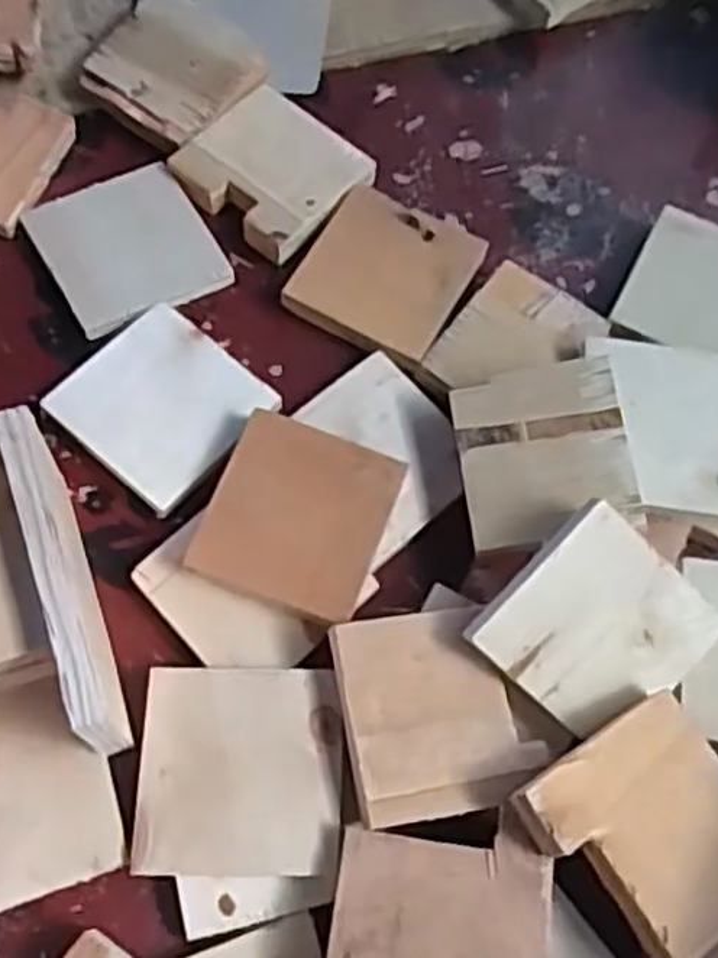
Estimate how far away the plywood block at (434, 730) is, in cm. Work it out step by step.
Opposite edges: (353, 776), (570, 736)
True size ≈ 10.2 cm
Apparent size = √((570 − 353)² + (776 − 736)²) = 221 px
Focal length ≈ 960 px
Distance from the camera = focal length × true size ÷ apparent size = 960 × 10.2 ÷ 221 = 44.3 cm
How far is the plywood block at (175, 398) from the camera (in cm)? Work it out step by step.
Opposite edges: (101, 463), (219, 345)
True size ≈ 8.9 cm
Apparent size = √((219 − 101)² + (463 − 345)²) = 167 px
Distance from the camera = focal length × true size ÷ apparent size = 960 × 8.9 ÷ 167 = 51.2 cm
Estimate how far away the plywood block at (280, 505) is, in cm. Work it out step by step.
Opposite edges: (328, 433), (263, 601)
True size ≈ 8.9 cm
Apparent size = √((328 − 263)² + (601 − 433)²) = 180 px
Distance from the camera = focal length × true size ÷ apparent size = 960 × 8.9 ÷ 180 = 47.5 cm
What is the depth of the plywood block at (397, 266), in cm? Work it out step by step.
Opposite edges: (422, 211), (344, 340)
True size ≈ 8.6 cm
Apparent size = √((422 − 344)² + (340 − 211)²) = 151 px
Distance from the camera = focal length × true size ÷ apparent size = 960 × 8.6 ÷ 151 = 54.7 cm
